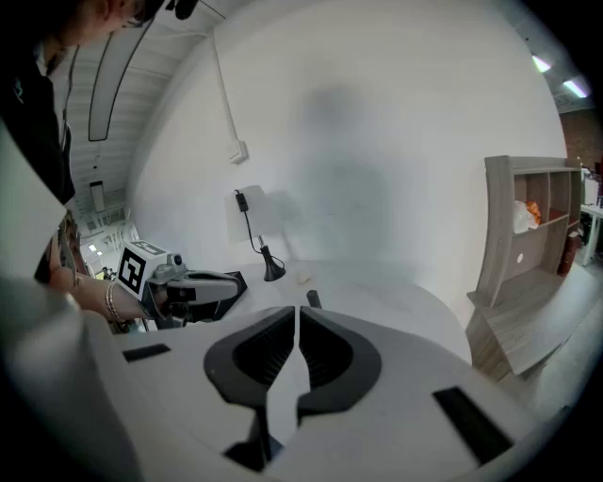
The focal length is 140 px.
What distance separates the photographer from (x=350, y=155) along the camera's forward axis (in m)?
0.453

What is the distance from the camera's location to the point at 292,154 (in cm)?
52.5

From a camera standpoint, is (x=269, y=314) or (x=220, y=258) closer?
(x=269, y=314)

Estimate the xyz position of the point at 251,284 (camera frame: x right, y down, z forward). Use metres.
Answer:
(-0.201, 0.201, 0.571)

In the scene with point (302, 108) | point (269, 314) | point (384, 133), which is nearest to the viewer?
point (269, 314)

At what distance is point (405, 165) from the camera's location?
39.2 centimetres

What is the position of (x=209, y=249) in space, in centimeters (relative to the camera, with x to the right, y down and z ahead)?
(-64.4, 8.4, 93.4)

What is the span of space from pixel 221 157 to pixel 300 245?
62.3 cm

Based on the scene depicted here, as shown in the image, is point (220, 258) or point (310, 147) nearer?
point (310, 147)

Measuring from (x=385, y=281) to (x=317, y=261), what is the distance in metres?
0.312

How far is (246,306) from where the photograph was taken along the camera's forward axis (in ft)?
1.412

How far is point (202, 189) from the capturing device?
0.779 meters

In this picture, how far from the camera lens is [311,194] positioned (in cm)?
55.3

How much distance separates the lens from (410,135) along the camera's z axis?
13.73 inches

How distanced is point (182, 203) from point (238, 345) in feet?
4.156

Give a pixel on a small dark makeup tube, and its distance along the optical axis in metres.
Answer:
[314, 297], 0.289 metres

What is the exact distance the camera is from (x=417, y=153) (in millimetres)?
361

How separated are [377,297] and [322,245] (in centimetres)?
33.0
